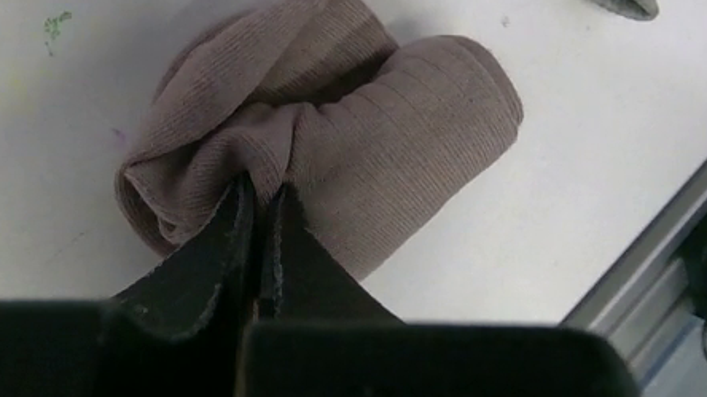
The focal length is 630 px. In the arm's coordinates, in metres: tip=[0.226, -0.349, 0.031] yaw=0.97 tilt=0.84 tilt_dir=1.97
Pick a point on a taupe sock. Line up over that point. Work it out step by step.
Taupe sock: at (300, 93)
Going straight down, the gripper lands at: (227, 173)
Gap right in the image ≈ 0.017 m
Gap up in the image ≈ 0.023 m
Image right, in the arm's axes = (cos(yaw), sin(yaw)) = (cos(0.97), sin(0.97)) = (0.565, 0.825)
Image up, in the arm's axes = (-sin(yaw), cos(yaw)) = (-0.825, 0.565)
Move = gap right × image right + gap up × image up = 0.017 × (0.565, 0.825) + 0.023 × (-0.825, 0.565) = (-0.009, 0.027) m
New position = tip + move = (0.226, -0.349) + (-0.009, 0.027) = (0.217, -0.322) m
Length of the move = √((-0.009)² + 0.027²) = 0.028 m
Already lined up (within 0.02 m)? 0.028 ≥ 0.02, so no
